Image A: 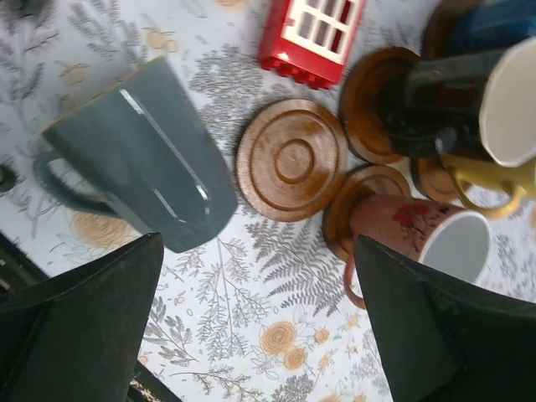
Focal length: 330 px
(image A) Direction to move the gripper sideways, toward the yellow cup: right.
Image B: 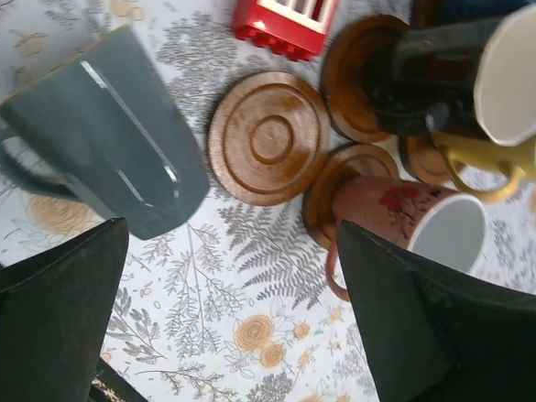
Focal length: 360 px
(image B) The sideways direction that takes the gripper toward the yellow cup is right.
